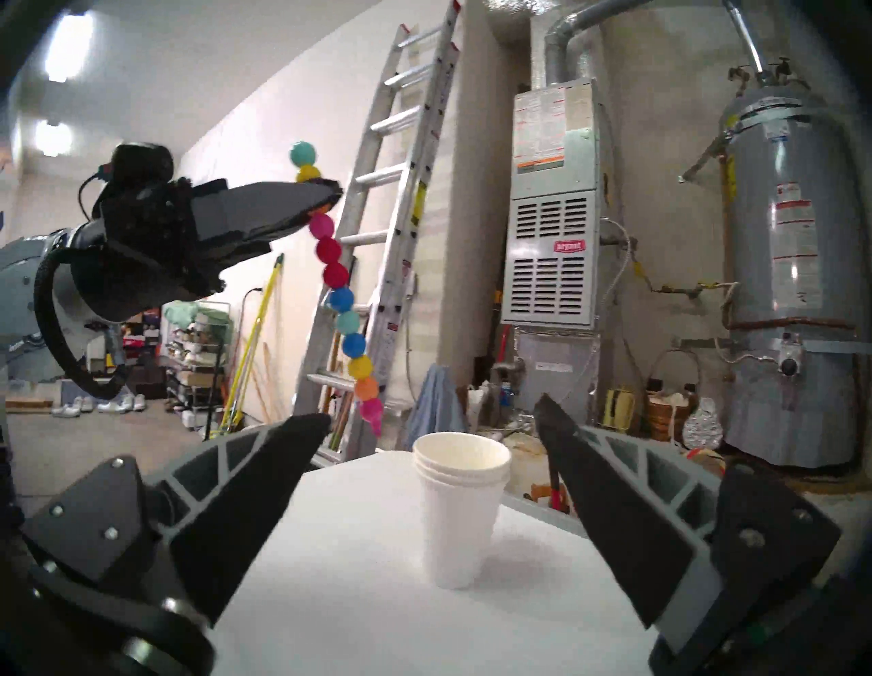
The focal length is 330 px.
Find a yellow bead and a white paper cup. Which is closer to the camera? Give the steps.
Yellow bead: at (307, 172), depth ≈ 20.2 cm
White paper cup: at (479, 479), depth ≈ 25.1 cm
Comparison: 20.2 < 25.1
Answer: yellow bead
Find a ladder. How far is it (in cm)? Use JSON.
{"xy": [413, 174], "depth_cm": 129.6}
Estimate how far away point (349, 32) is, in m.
2.021
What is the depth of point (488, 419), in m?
1.461
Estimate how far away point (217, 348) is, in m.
2.525
